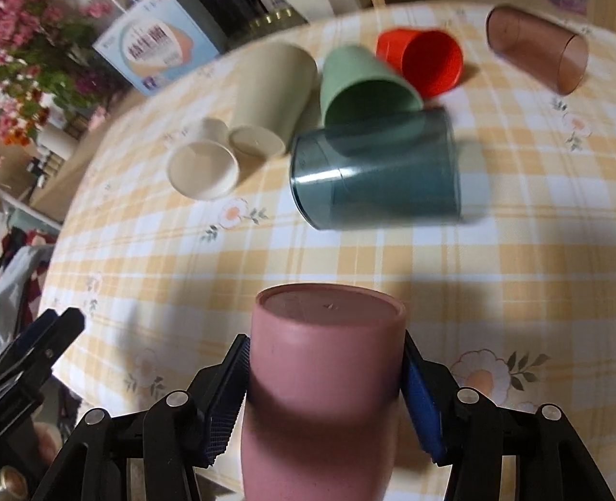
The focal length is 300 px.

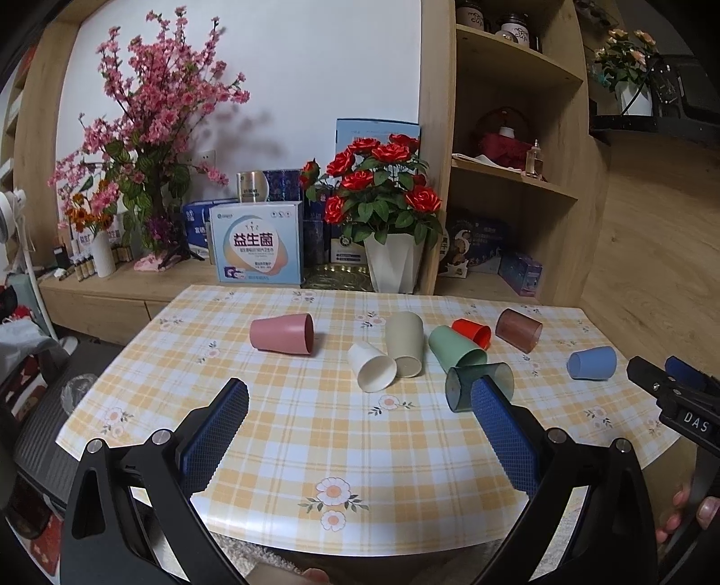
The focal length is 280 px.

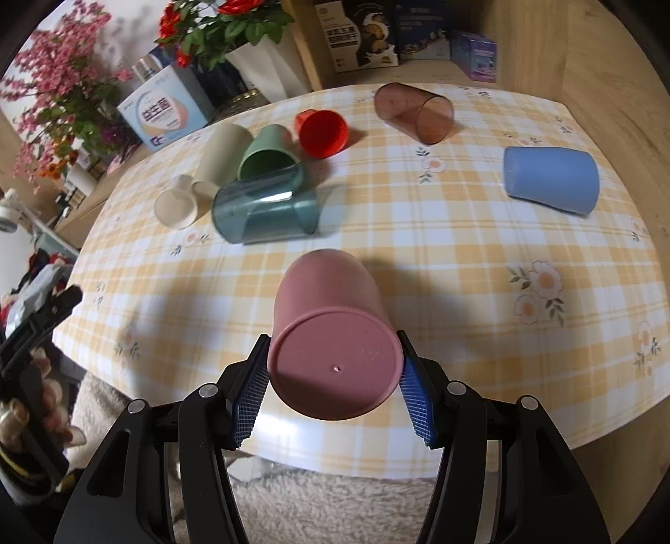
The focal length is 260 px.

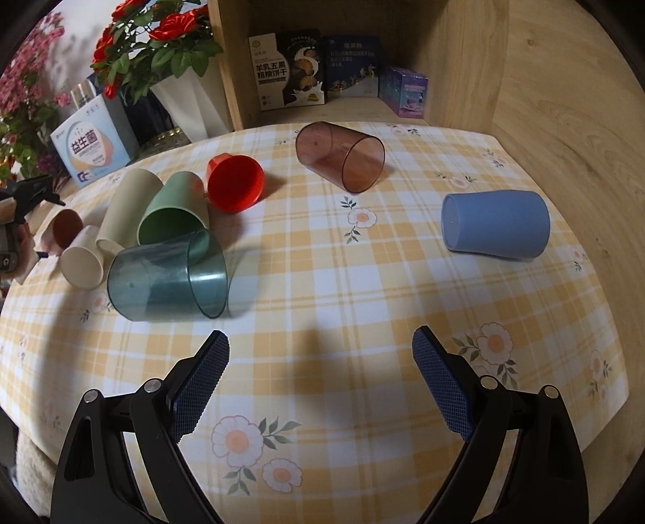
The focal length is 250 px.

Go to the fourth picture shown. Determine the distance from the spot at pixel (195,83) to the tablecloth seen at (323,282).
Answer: 432 mm
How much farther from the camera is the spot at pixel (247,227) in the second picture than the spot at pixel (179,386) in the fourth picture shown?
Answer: 652 mm
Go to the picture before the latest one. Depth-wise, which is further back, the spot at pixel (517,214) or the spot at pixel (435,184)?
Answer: The spot at pixel (435,184)
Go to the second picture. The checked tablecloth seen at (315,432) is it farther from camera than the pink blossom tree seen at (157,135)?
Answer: Nope
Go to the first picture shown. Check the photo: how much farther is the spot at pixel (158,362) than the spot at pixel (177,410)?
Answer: 160 mm
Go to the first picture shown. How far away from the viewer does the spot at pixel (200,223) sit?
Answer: 271 mm
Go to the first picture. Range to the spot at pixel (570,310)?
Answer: 122 mm
